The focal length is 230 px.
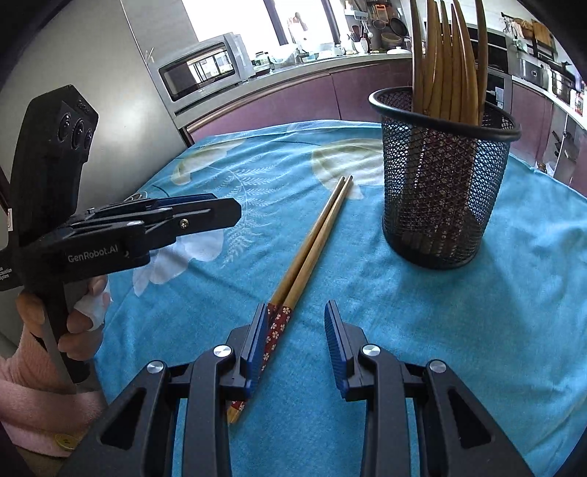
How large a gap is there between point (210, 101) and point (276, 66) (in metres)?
0.895

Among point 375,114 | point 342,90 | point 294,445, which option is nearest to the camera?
point 294,445

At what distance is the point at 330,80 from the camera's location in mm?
823

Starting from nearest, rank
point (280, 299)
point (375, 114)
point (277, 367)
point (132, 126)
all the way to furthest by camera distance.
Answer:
1. point (277, 367)
2. point (280, 299)
3. point (132, 126)
4. point (375, 114)

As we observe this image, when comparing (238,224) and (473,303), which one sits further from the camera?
(238,224)

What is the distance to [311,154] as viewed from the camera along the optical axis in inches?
10.39

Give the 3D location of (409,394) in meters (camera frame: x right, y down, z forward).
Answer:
(0.043, 0.052, 0.064)

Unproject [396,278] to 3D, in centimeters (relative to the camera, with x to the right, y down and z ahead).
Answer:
(6.6, 1.5, 13.4)

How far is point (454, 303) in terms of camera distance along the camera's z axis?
0.361ft

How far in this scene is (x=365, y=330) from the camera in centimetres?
11.9

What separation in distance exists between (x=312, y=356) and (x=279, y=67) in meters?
1.585

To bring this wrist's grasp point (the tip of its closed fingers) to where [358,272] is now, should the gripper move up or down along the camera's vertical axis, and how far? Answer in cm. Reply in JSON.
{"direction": "up", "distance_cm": 2.5}

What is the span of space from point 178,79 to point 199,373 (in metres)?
0.961

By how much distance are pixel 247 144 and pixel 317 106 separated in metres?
0.716

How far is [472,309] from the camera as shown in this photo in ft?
0.337

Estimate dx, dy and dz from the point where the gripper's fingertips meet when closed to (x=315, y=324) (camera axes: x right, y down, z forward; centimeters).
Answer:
(1.1, 0.6, 0.1)

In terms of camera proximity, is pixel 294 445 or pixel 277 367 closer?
pixel 294 445

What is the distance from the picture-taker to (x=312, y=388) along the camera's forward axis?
0.348ft

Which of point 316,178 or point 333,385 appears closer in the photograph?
point 333,385

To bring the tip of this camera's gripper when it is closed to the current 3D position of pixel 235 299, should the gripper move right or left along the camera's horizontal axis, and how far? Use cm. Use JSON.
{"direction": "left", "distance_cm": 4.4}

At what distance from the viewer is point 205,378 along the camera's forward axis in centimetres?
6.2

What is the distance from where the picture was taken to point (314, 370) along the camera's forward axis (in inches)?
4.42

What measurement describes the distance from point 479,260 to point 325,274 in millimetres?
114

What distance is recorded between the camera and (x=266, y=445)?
88 millimetres

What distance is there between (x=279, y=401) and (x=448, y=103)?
209mm

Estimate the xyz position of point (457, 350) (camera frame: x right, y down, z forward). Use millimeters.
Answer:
(90, 53, 93)

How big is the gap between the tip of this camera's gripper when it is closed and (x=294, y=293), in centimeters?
1.8
